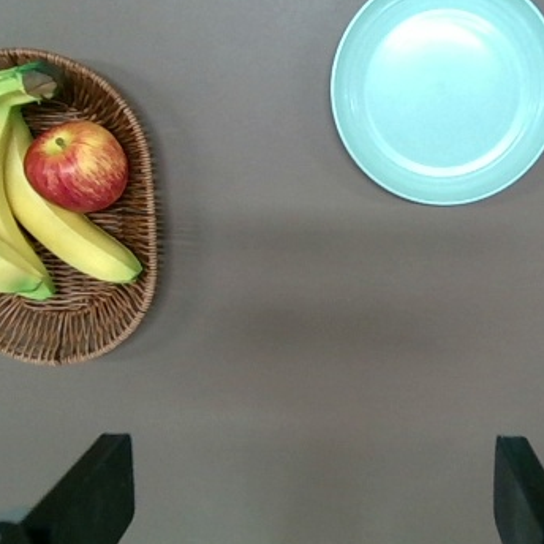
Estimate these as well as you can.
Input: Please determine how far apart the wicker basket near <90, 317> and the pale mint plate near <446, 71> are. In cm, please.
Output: 39.3 cm
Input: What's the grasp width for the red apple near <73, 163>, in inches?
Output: 3.1 in
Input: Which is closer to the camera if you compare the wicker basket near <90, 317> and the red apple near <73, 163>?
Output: the red apple
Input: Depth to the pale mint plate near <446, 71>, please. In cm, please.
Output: 53.4 cm
